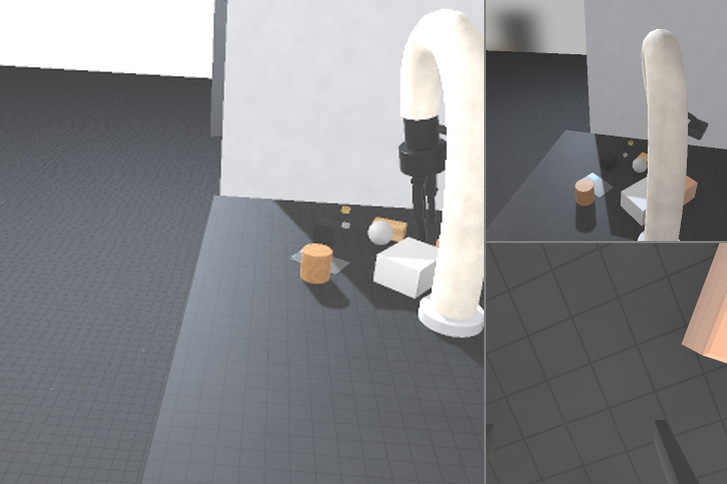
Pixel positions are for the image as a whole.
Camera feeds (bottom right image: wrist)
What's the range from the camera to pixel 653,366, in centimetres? The camera is 16.1 cm from pixel 653,366.
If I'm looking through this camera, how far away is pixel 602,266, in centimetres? Roughly 15.6 cm from the viewpoint.
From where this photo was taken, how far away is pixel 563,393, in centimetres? The camera is 16.7 cm from pixel 563,393.
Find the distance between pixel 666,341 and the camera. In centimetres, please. About 15.9 cm.
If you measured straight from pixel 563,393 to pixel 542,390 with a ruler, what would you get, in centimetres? It's about 1.2 cm.
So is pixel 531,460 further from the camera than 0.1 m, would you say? yes
